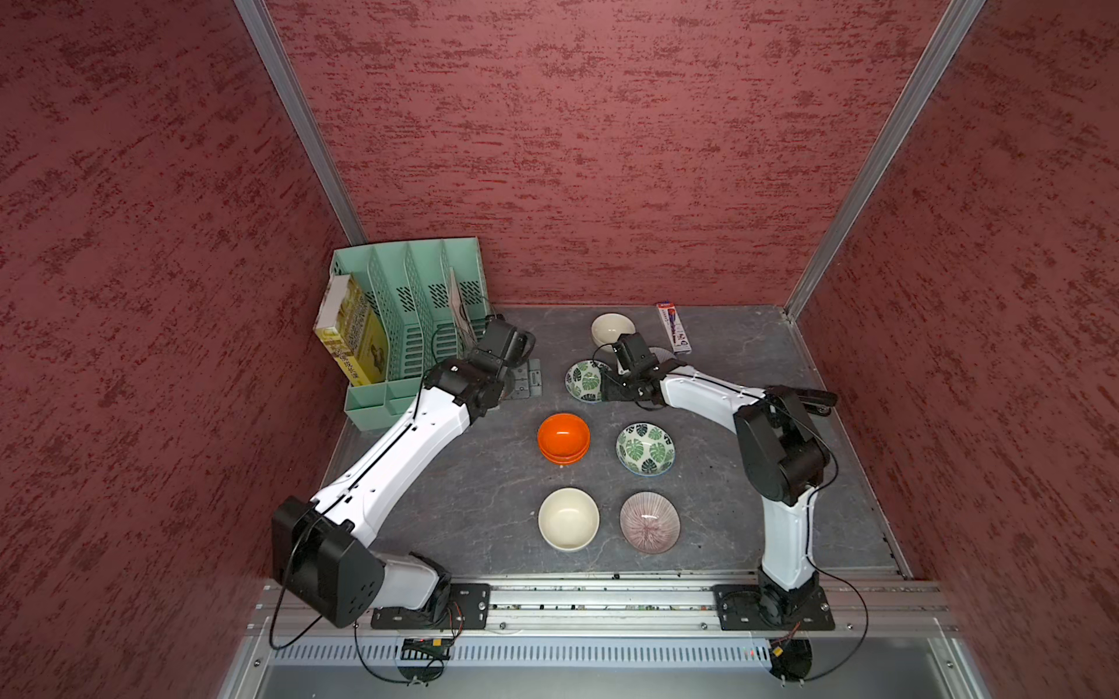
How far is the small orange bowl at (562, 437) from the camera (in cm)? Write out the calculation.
Endpoints: (537, 437), (588, 437)
Actual size ~ 11.2 cm
Apparent size = 588 - 537 = 51 px
Focal length ~ 420 px
Distance from the camera = focal length * actual size / apparent size = 420 * 11.2 / 51 = 92.2 cm
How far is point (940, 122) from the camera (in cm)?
77.8
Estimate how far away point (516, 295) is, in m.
1.25
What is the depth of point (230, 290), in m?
0.69
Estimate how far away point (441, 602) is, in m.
0.67
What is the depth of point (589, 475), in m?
0.92
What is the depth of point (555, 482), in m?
0.91
